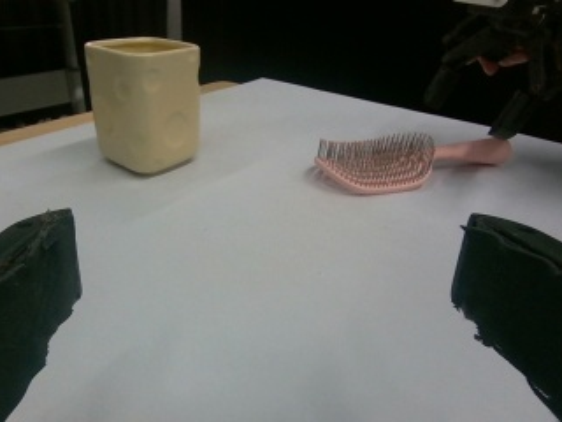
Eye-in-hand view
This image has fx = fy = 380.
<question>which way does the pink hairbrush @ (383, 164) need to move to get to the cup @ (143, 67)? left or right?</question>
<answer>Left.</answer>
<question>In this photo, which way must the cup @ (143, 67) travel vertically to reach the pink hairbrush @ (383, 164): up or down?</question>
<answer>Down.</answer>
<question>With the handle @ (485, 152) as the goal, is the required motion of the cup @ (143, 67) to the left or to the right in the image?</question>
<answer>Right.</answer>
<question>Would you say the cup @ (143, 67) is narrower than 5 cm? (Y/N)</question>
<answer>N.</answer>
